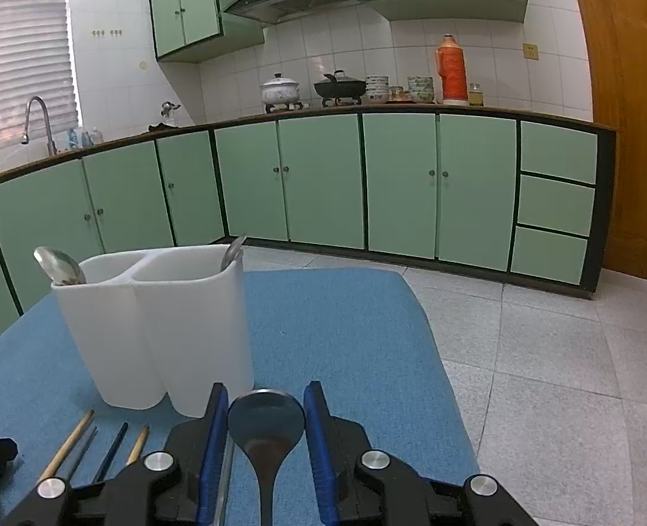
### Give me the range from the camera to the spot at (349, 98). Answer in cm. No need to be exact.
186cm

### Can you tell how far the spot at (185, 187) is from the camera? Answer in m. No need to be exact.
1.90m

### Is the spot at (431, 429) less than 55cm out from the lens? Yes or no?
Yes

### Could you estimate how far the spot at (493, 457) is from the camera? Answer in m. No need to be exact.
0.73m

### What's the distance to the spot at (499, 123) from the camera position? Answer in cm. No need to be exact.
133cm

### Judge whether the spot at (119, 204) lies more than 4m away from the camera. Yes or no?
No

